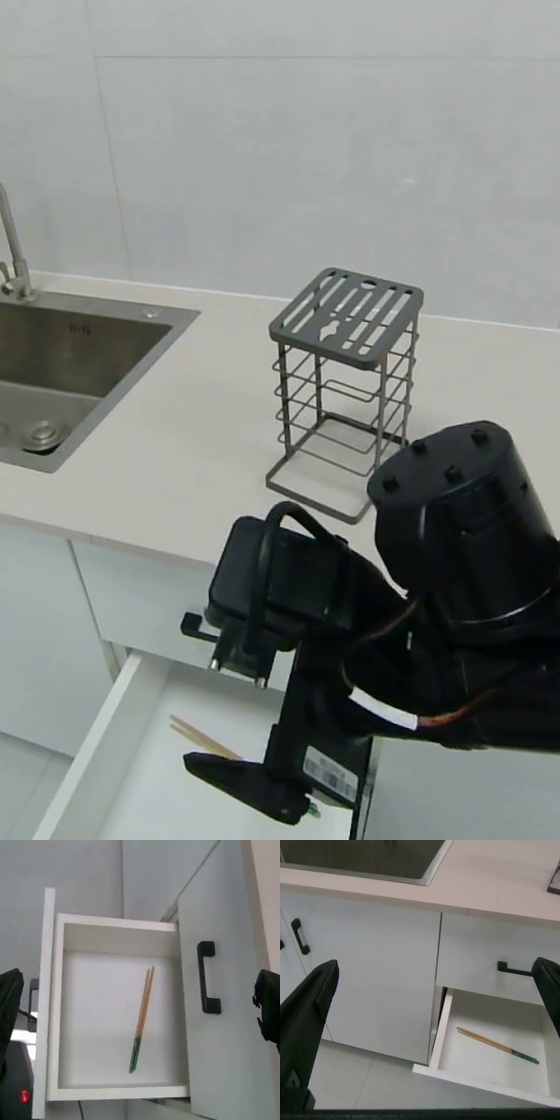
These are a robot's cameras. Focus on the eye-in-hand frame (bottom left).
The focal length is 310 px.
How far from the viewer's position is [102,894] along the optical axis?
44.04 inches

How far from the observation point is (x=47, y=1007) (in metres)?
0.48

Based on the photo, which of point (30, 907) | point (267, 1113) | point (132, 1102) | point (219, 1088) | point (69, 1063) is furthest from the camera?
point (30, 907)

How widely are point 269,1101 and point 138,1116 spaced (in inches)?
20.22

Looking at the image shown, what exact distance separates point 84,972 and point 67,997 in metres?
0.07

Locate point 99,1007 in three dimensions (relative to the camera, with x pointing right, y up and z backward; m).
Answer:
(-0.090, -0.059, -0.670)

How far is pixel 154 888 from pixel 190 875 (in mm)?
214

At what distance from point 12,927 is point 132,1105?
2.299 ft

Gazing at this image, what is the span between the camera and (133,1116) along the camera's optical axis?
81.6cm

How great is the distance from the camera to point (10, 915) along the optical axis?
105.2cm

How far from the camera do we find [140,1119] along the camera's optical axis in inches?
29.76

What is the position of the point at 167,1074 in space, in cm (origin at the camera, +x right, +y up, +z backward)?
(5.5, -20.3, -65.8)

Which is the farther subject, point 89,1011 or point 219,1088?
point 89,1011

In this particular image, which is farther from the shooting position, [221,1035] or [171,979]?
[171,979]

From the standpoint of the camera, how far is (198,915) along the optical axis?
51.7 centimetres

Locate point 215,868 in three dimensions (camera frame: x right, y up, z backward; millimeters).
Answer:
(111, 166, -473)

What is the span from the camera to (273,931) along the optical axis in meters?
0.31

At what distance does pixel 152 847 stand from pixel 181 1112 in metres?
0.64

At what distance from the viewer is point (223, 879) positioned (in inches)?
17.50

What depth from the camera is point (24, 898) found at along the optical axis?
1.08 m

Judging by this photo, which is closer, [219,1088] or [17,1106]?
[219,1088]

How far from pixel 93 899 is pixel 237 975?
0.82 m

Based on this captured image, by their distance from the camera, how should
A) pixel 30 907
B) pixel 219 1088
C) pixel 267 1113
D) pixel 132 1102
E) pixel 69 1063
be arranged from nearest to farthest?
pixel 267 1113, pixel 219 1088, pixel 69 1063, pixel 132 1102, pixel 30 907
